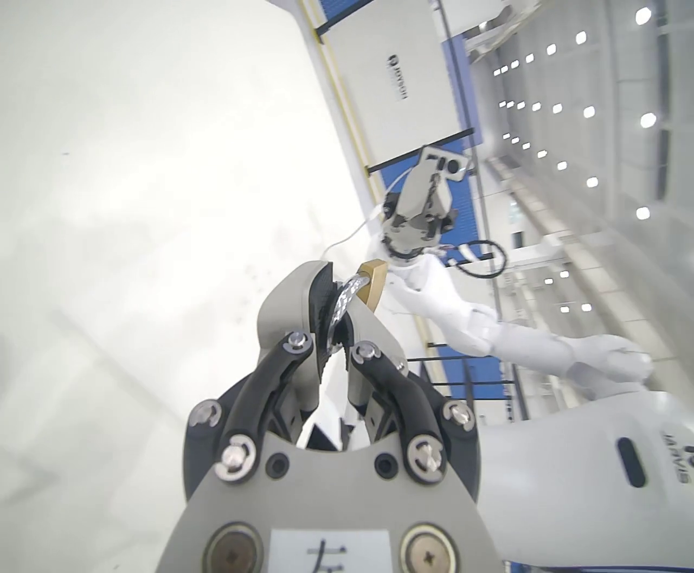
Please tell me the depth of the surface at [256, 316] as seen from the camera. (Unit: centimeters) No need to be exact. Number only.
31

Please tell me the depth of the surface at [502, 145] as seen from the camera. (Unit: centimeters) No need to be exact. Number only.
698

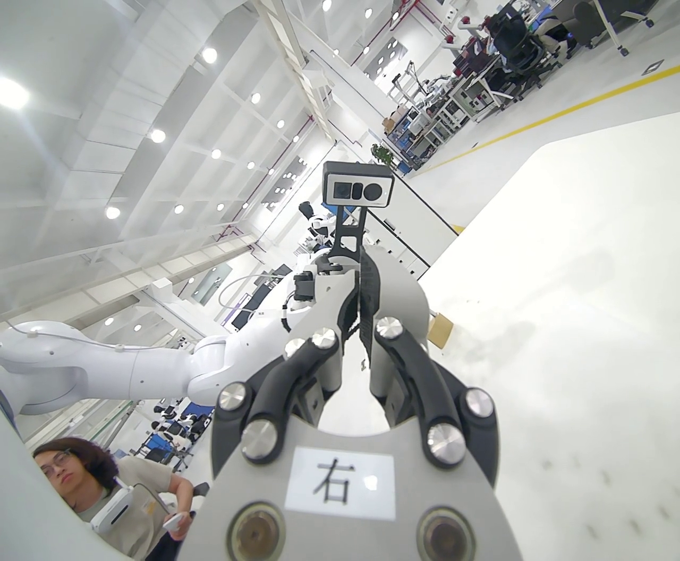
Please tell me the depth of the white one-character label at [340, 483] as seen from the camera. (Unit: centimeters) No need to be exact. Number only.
6

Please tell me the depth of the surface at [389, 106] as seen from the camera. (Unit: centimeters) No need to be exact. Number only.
603

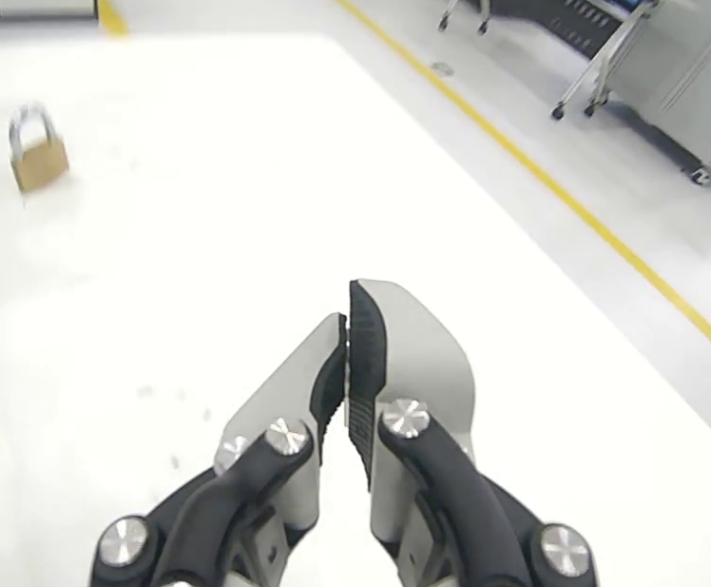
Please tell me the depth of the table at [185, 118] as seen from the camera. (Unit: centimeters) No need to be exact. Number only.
45

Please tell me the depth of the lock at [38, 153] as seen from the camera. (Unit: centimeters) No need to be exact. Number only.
34

